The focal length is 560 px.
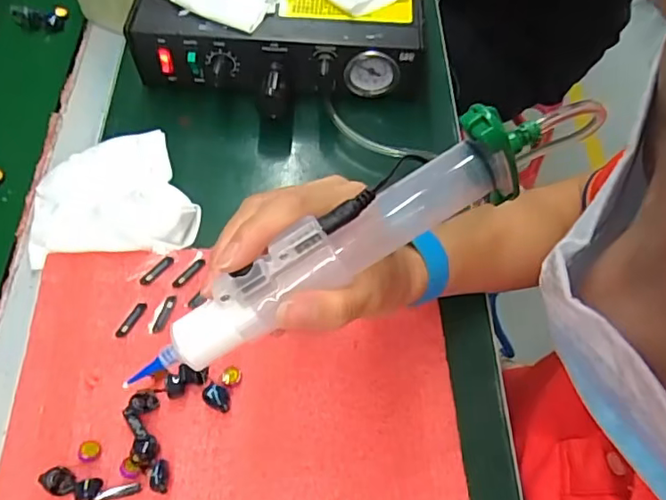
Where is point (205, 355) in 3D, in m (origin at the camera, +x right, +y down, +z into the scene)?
(-0.055, 0.046, 0.242)

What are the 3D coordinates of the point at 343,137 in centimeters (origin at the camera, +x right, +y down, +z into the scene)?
(0.9, -9.3, 46.1)

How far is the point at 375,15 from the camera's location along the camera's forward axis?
445 mm

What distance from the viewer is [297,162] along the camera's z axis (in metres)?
0.447

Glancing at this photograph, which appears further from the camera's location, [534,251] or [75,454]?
[534,251]

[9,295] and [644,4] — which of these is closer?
[9,295]

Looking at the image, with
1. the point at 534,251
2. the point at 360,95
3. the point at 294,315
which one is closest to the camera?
the point at 294,315

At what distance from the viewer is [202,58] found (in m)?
0.449

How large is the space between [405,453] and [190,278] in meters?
0.180

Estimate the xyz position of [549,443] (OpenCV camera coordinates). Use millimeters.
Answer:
(129, 115, 330)

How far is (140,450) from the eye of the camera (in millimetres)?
314

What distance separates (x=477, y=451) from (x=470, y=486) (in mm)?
21

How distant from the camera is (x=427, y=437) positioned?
13.17 inches

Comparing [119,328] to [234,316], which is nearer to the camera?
[234,316]

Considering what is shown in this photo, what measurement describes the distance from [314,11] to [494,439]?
0.344 m

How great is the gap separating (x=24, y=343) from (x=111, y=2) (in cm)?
30.8

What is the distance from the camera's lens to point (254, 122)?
461 millimetres

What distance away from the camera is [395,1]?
1.492 ft

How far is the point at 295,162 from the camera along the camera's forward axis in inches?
17.62

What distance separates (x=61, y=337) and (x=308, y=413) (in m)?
0.166

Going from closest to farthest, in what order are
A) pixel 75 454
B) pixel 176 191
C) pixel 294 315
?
1. pixel 294 315
2. pixel 75 454
3. pixel 176 191

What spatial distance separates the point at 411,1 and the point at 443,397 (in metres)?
0.314

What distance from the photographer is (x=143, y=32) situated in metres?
0.430
